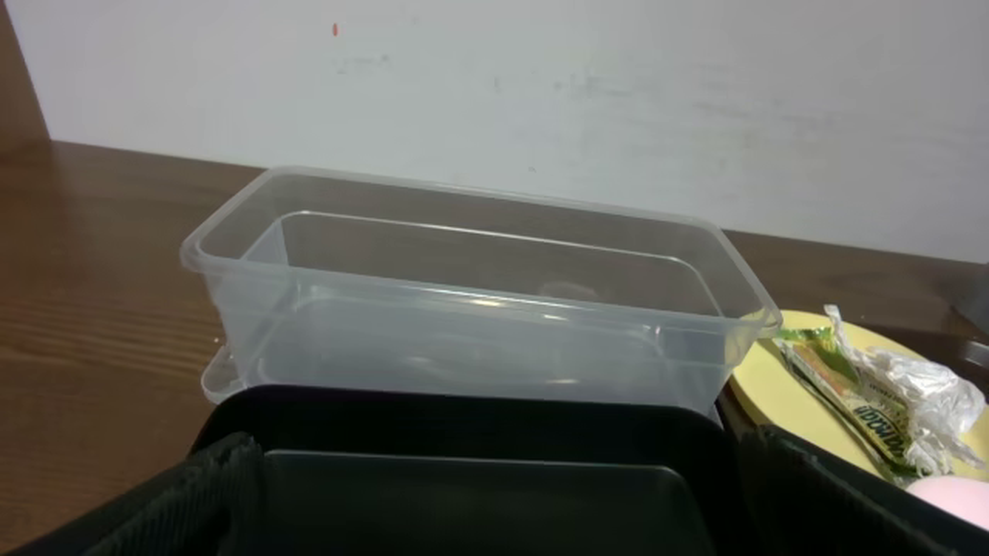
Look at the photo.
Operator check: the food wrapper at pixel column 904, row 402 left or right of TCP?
right
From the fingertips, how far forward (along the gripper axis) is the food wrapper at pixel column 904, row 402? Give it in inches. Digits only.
7.2
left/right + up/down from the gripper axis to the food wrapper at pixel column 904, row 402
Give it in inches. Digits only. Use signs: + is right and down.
(10.4, 5.6)
